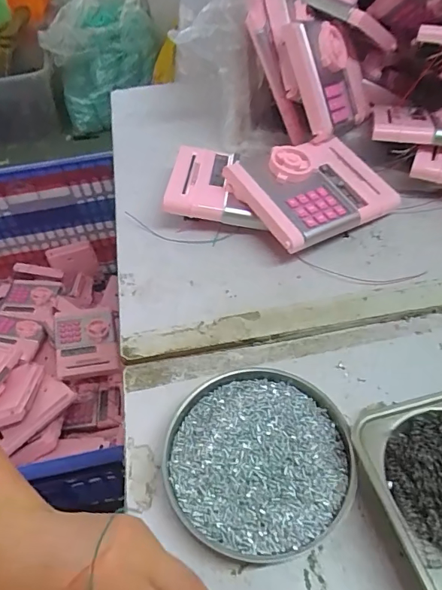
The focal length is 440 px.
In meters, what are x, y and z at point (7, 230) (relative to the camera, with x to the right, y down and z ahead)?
(-0.598, -0.180, 1.221)

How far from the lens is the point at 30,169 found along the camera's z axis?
1.114m

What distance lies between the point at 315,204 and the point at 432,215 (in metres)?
0.150

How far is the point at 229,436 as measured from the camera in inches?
12.67

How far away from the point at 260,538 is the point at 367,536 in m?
0.077

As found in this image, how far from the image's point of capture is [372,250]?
47.5 centimetres

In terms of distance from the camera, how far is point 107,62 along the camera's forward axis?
1.884 meters

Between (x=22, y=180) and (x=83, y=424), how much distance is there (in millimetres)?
648

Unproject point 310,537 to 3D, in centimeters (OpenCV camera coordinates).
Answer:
(5.7, 15.5, 27.8)

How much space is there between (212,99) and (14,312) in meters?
0.721

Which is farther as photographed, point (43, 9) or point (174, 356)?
point (43, 9)

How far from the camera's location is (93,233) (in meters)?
1.294

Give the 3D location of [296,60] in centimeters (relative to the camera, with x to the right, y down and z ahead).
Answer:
(8.8, -27.3, 50.7)

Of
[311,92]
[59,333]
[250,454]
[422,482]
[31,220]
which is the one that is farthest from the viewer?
[31,220]

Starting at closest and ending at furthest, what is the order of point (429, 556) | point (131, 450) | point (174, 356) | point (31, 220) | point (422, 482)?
point (429, 556) → point (422, 482) → point (131, 450) → point (174, 356) → point (31, 220)

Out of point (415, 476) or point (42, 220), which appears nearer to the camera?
point (415, 476)

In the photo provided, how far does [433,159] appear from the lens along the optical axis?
52.1 cm

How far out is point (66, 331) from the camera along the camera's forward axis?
979 millimetres

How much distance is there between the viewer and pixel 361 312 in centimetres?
41.7

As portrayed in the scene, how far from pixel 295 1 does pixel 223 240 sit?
0.336m

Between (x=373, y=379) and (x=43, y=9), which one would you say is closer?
(x=373, y=379)

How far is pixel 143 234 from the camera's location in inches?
20.12

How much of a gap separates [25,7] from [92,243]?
157.3 cm
